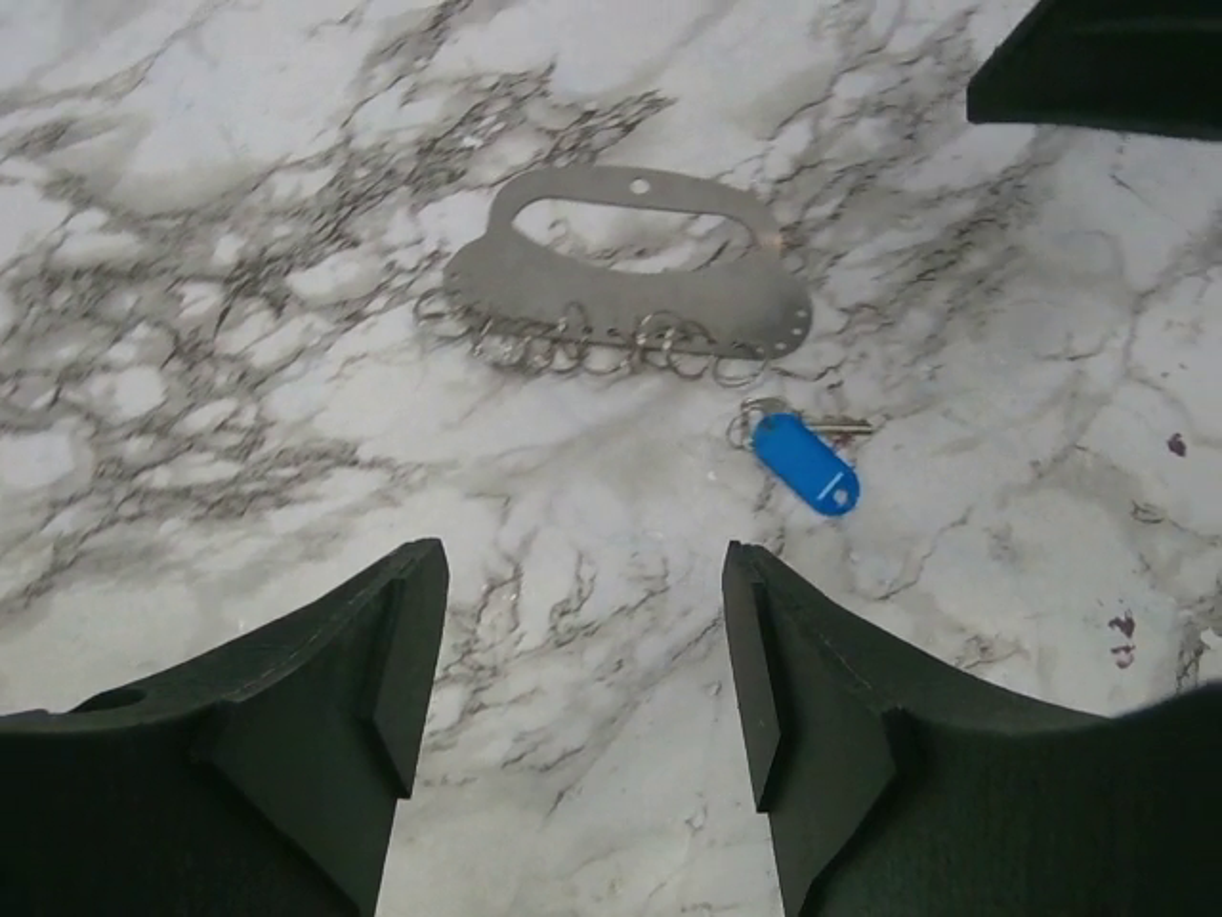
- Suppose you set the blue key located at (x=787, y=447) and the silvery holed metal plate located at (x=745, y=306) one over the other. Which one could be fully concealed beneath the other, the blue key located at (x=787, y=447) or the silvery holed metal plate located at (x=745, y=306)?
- the blue key
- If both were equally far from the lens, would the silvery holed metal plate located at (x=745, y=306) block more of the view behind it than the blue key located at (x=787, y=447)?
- yes
